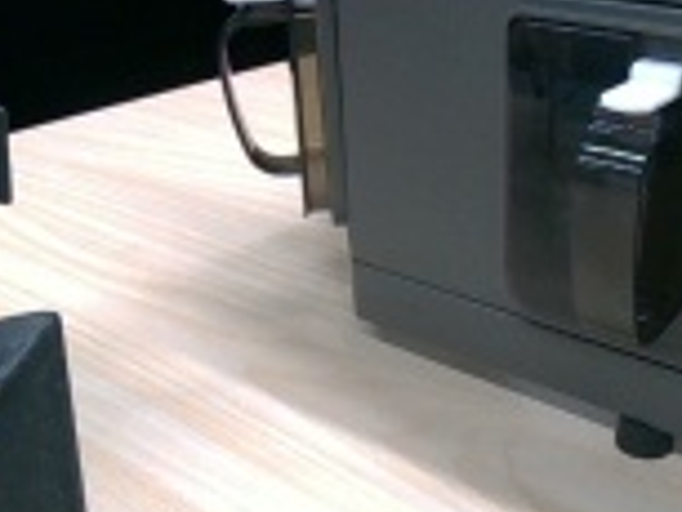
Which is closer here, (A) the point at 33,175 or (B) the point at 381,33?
(B) the point at 381,33

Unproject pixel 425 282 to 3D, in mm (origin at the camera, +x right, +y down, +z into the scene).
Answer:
(27, 8, 297)

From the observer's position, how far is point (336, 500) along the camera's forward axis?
0.840 ft

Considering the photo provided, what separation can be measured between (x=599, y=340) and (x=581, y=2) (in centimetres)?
9.0

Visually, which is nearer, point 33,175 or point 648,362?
point 648,362

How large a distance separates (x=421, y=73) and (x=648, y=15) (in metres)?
0.071

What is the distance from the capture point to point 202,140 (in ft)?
1.741

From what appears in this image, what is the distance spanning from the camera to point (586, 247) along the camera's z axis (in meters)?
0.210

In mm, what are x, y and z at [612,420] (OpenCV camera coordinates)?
(81, 49, 281)

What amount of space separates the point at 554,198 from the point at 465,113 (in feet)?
0.117

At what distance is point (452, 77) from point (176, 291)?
157mm

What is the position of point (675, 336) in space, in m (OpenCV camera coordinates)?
(0.084, 0.020, 0.235)

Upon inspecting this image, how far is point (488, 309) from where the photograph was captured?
28.2cm

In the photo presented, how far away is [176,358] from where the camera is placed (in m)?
0.328

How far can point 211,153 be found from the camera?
1.690 feet

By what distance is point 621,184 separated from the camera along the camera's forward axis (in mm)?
198

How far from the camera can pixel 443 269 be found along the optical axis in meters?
0.289

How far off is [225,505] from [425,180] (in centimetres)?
10.6

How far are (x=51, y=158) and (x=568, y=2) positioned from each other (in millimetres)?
348

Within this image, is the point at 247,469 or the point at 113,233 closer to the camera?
the point at 247,469

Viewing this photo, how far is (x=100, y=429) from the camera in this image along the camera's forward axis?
0.293 m
